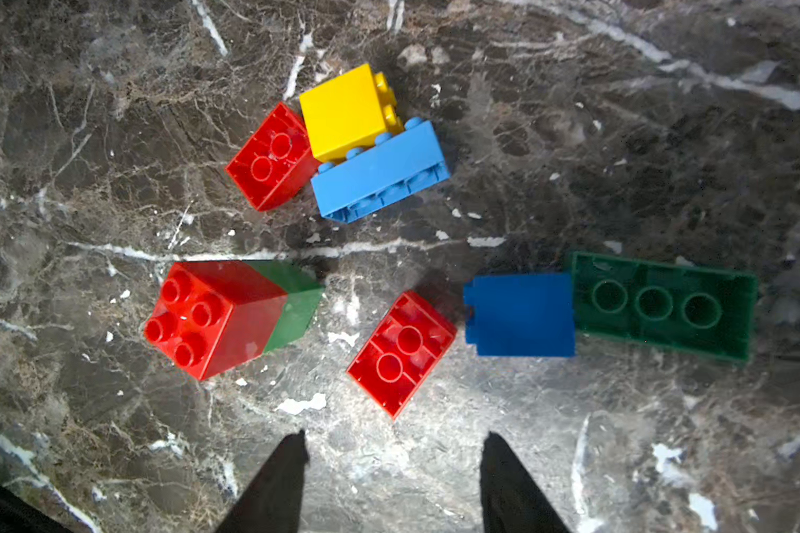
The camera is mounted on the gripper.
Closer to the jaws, the blue brick at (x=389, y=171) or is it the green brick at (x=681, y=308)? The blue brick
How far does the TCP still need to travel forward to reach the level of the yellow brick at (x=350, y=105)? Roughly is fine. Spell it out. Twelve centimetres
how far is the red lego brick at (x=413, y=336) away from the gripper tips
Roughly is fine. Spell it out. Eight centimetres
Where does the yellow brick at (x=350, y=105) sit laterally compared with the fingertips? Roughly is fine. Spell it out. Two centimetres to the left
